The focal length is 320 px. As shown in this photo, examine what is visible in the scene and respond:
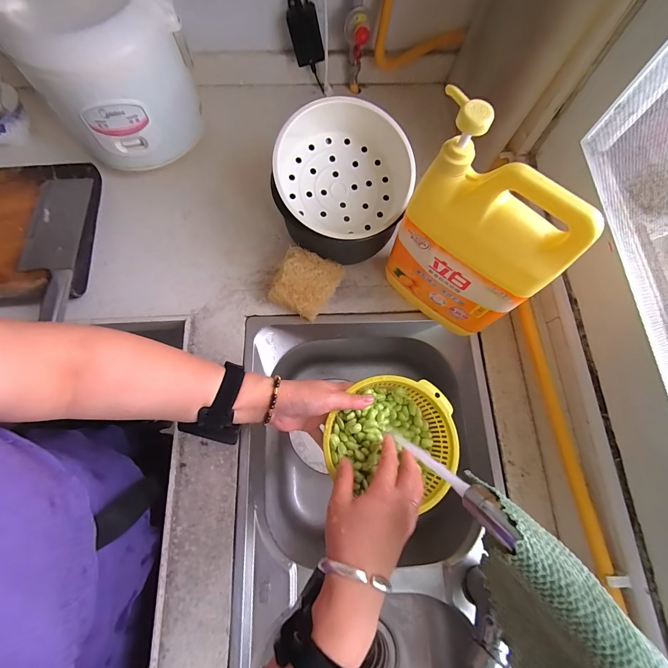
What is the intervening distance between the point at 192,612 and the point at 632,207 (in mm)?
711

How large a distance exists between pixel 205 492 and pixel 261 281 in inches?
12.82

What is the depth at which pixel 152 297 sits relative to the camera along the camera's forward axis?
0.531 meters

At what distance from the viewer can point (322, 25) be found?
1.907 ft

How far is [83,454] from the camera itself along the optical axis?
0.388 metres

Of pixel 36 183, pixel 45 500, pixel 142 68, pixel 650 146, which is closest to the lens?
pixel 45 500

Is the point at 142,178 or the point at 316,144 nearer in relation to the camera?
the point at 316,144

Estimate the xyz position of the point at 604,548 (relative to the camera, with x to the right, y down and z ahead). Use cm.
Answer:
(32.1, 25.4, 38.5)

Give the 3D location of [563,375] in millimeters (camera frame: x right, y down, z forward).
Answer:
(317, 57, 449)

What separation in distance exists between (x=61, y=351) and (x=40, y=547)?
5.48 inches

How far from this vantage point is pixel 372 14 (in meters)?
0.565

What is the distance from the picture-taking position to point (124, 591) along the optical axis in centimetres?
36.8

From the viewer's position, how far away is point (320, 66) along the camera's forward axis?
61.9 cm

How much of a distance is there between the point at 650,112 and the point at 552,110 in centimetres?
14.0

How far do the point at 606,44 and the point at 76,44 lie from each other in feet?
2.085

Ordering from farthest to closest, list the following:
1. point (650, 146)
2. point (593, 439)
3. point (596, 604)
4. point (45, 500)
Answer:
1. point (593, 439)
2. point (650, 146)
3. point (45, 500)
4. point (596, 604)

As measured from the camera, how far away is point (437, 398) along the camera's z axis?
0.397 meters

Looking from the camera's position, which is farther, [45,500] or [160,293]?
[160,293]

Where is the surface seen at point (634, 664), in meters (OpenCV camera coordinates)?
(0.149, 0.164, 0.161)

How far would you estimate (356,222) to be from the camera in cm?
50.9

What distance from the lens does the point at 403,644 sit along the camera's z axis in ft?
1.937

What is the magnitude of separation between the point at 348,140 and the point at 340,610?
22.64 inches

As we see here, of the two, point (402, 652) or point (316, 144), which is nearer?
point (316, 144)
